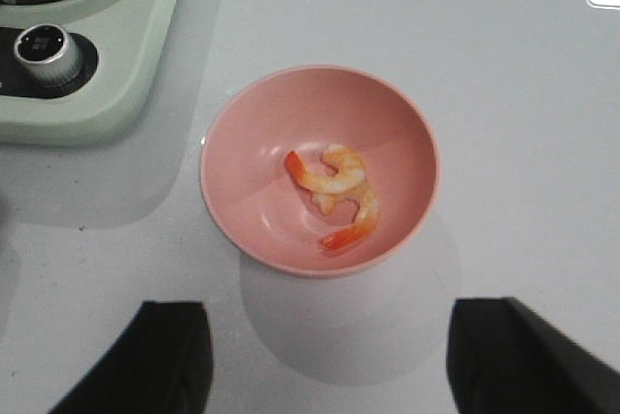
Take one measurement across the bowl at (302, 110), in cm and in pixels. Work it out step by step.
Physical size ≈ 13.2 cm
Edges: (225, 106), (414, 232)
Apparent size = √((414 - 225)² + (232 - 106)²) = 227 px
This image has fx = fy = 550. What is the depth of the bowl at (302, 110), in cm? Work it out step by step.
Distance = focal length · physical size / apparent size = 550 · 13.2 / 227 = 32.0 cm
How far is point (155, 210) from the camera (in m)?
0.364
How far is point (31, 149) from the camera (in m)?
0.384
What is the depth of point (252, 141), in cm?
34.7
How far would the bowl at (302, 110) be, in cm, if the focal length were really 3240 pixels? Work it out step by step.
Distance = focal length · physical size / apparent size = 3240 · 13.2 / 227 = 188.4 cm
